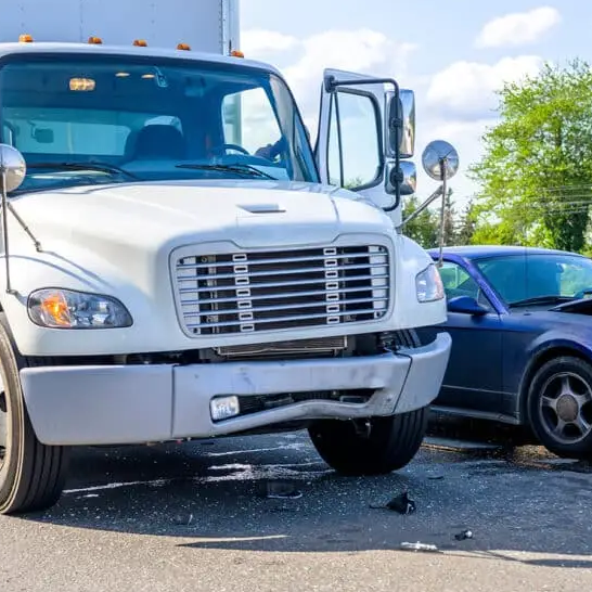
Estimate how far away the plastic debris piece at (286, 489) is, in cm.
693.6
